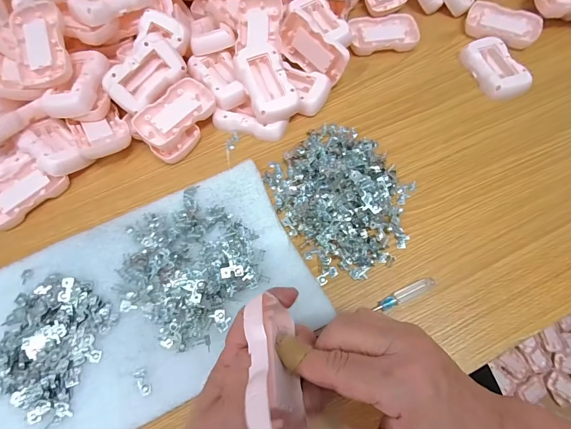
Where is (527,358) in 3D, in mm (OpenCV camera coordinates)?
(676, 402, 920)

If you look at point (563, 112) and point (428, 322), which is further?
point (563, 112)

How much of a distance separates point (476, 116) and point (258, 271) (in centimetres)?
31.3

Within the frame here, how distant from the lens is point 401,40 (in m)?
0.42

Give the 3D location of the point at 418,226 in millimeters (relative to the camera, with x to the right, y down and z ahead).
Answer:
(134, 12, 333)

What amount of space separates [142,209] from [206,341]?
5.94 inches

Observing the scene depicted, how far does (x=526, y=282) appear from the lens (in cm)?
30.8

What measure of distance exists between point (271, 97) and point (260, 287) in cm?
20.8

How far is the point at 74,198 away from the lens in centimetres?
35.6

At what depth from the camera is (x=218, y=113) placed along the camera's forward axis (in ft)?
1.24

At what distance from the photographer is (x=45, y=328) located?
0.29 meters

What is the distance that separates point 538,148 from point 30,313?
54.7 cm

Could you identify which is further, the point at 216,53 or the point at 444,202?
the point at 216,53

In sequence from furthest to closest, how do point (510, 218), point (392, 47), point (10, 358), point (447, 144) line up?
point (392, 47), point (447, 144), point (510, 218), point (10, 358)

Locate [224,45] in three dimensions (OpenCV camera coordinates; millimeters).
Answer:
(-72, -198, 389)

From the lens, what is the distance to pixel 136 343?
28.5cm

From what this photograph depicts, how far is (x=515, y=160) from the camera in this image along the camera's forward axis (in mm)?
365

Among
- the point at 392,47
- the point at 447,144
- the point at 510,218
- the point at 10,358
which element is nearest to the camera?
the point at 10,358

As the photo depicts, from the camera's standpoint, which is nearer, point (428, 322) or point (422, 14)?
point (428, 322)

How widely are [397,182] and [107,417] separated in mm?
338

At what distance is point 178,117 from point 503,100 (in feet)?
1.24

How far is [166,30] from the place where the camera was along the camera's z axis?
0.37m

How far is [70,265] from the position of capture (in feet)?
1.04
